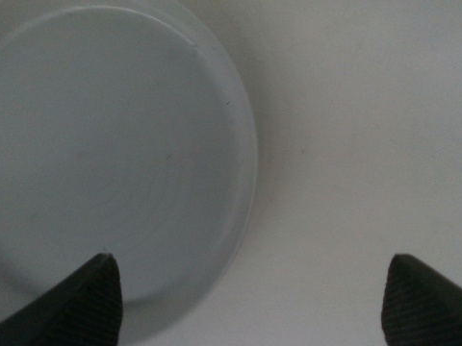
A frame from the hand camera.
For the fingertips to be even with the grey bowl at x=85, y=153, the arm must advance 121 millimeters.
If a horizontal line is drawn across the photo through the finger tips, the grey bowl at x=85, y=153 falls above it.
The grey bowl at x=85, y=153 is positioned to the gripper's left.
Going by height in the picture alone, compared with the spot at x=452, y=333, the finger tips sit higher.
